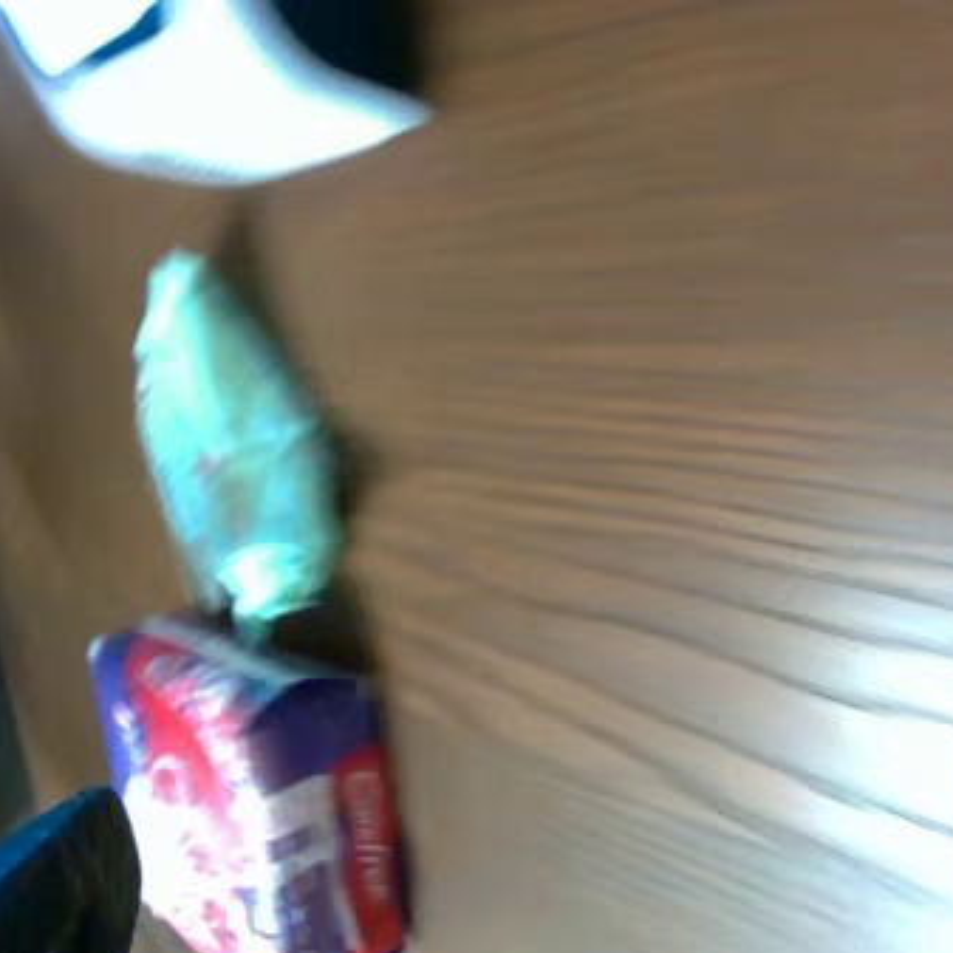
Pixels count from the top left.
the white barcode scanner gripper-relative location	Left: 8.0 centimetres; up: 7.1 centimetres; forward: 16.9 centimetres.
the pale green packet left-right relation to gripper	Left.
